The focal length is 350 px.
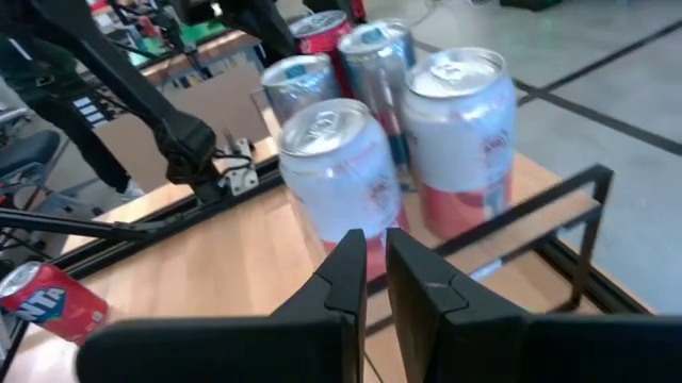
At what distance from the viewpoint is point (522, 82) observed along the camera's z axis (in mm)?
2180

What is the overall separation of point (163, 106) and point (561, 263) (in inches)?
22.25

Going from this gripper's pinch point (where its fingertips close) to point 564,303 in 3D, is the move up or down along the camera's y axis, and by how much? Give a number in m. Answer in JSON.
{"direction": "down", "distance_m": 0.093}

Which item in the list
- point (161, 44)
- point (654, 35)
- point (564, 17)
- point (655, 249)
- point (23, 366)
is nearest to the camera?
point (23, 366)

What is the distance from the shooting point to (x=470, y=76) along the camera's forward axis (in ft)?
0.619

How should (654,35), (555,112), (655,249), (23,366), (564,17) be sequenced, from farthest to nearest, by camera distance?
(564,17)
(654,35)
(555,112)
(655,249)
(23,366)

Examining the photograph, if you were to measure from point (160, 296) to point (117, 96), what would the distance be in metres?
0.299

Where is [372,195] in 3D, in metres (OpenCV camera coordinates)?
(0.018, 0.002, 0.195)

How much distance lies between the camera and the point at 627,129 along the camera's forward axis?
1.584 metres

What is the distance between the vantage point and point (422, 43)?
315.7cm

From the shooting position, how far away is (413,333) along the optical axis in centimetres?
7.9

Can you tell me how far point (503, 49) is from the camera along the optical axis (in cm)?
259.8

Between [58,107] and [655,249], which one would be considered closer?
[655,249]

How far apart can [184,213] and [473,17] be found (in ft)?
11.331

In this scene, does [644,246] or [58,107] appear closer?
[644,246]

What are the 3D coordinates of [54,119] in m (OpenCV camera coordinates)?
(-1.565, -0.392, 1.885)

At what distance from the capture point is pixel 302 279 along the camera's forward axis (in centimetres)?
46.2

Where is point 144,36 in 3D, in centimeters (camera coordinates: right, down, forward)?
(-100.5, -79.3, 176.5)

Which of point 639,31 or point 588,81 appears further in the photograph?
point 639,31

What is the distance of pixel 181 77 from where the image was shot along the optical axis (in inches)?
66.94

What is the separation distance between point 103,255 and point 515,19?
3.406 metres

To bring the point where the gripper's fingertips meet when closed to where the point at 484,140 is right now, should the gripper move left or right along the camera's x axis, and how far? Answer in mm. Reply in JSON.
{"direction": "right", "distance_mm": 69}

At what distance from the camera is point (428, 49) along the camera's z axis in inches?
118.67

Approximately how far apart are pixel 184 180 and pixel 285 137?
449mm

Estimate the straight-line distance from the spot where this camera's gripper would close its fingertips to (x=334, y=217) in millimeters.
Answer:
92

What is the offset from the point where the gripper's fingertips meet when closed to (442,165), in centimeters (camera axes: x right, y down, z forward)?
(5.0, -3.4, 9.7)

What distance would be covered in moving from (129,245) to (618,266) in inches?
54.83
